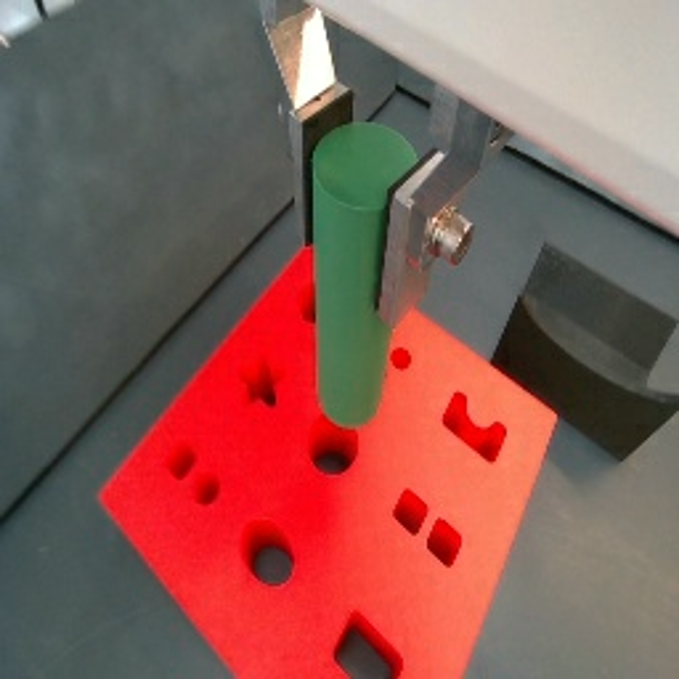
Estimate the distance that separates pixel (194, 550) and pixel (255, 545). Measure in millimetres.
47

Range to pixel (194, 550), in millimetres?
258

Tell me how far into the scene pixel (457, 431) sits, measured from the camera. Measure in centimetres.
32.1

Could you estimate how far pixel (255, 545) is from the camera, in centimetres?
29.1

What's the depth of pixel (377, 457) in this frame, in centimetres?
28.4

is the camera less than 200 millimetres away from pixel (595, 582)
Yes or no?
no

